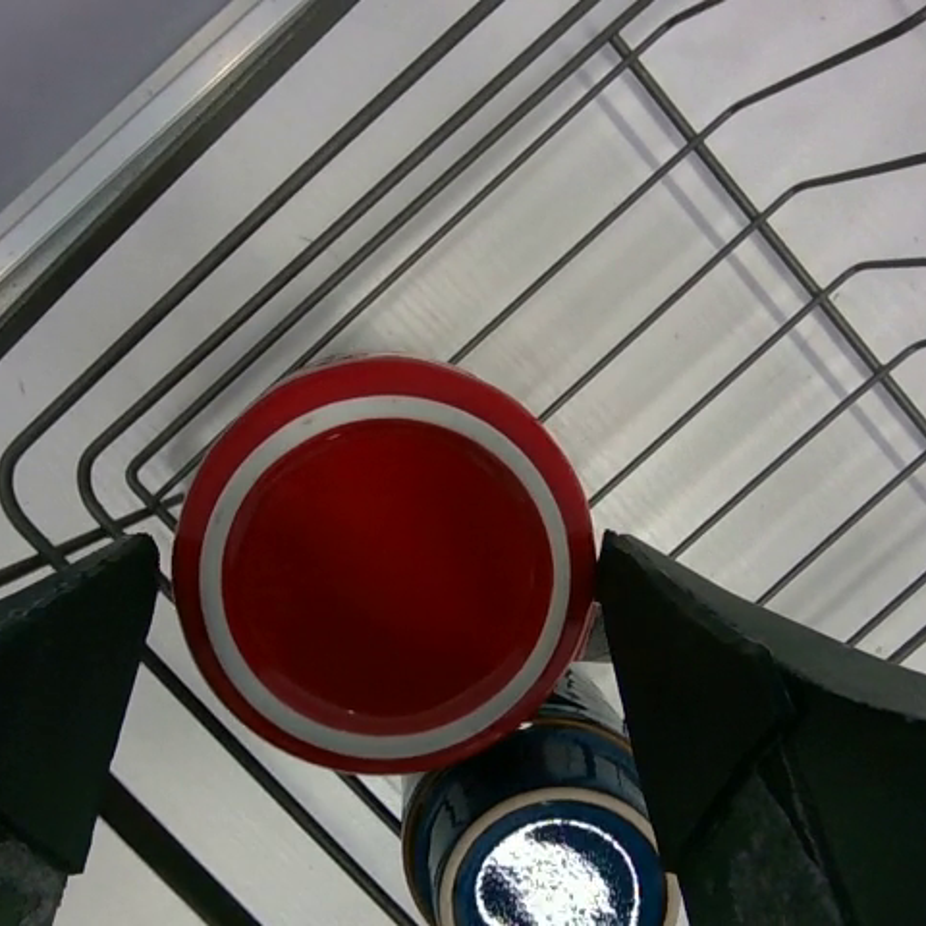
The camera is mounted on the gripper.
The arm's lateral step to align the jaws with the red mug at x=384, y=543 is 3 mm to the right.
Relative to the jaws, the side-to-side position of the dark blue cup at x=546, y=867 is 36 mm to the right.
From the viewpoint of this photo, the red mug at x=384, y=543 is 146 mm away.
